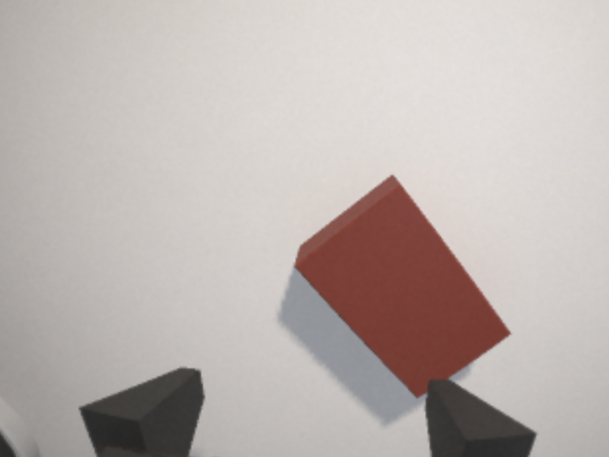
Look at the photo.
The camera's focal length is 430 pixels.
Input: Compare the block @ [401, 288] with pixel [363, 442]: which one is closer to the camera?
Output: The block @ [401, 288]
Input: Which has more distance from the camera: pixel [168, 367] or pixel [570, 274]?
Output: Pixel [168, 367]
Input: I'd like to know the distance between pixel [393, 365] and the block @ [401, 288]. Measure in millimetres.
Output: Roughly 39 mm
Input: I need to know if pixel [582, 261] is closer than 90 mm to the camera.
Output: No
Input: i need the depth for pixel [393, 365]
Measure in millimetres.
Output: Roughly 183 mm
